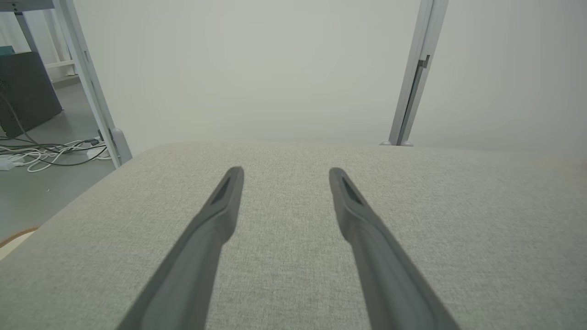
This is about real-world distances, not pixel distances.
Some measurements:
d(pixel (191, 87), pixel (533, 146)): 115 centimetres.
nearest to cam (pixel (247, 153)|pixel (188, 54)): Pixel (247, 153).
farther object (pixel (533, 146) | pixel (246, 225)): Pixel (533, 146).
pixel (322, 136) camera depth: 76 centimetres.
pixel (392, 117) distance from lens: 71 centimetres.
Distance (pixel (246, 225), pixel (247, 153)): 18 centimetres.
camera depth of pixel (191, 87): 73 centimetres.
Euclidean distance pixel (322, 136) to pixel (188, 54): 49 centimetres.
